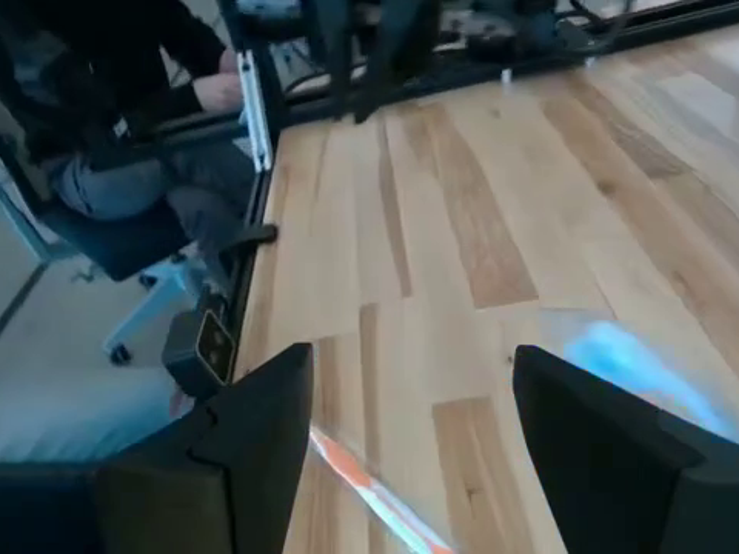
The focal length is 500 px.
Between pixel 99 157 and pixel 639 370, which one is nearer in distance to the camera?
pixel 639 370

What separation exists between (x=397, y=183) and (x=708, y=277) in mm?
289

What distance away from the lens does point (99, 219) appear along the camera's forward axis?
1.27 m

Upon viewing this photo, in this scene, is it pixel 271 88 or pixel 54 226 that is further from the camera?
pixel 54 226

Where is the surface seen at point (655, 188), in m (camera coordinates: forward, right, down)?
(0.431, 0.246, -0.076)

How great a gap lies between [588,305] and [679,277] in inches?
2.65

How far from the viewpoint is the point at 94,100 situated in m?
0.67

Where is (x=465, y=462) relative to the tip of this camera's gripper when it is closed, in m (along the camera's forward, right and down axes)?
(0.176, 0.045, 0.087)

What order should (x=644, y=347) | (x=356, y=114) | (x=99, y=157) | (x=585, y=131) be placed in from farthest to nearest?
(x=99, y=157) > (x=585, y=131) > (x=644, y=347) > (x=356, y=114)

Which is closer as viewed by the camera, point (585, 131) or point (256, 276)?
point (256, 276)

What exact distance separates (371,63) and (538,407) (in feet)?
0.76

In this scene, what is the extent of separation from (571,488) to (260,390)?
53 millimetres

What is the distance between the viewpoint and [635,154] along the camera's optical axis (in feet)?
1.55

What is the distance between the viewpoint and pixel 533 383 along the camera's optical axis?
93 mm

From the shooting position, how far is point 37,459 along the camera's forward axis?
0.68 meters

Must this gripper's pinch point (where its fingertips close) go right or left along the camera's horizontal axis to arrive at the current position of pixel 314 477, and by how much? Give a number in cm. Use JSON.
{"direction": "left", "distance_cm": 4.2}

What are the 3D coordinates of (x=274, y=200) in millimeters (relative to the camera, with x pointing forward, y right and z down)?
(550, -104, -84)

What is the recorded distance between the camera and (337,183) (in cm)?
55.0

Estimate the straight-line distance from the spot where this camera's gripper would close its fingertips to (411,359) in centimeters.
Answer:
24.4

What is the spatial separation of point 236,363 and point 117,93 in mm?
518

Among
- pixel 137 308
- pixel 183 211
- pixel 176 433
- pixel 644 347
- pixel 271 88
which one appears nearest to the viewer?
pixel 176 433

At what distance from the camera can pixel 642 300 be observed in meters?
0.34

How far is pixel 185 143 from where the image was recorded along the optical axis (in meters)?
0.71

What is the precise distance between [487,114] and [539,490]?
45.3cm

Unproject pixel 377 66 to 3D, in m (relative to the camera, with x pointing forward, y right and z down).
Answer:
(0.275, 0.005, -0.115)

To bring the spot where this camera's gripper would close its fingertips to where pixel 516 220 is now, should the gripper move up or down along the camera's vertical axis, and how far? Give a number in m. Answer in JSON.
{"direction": "up", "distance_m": 0.068}

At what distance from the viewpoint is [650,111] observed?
524mm
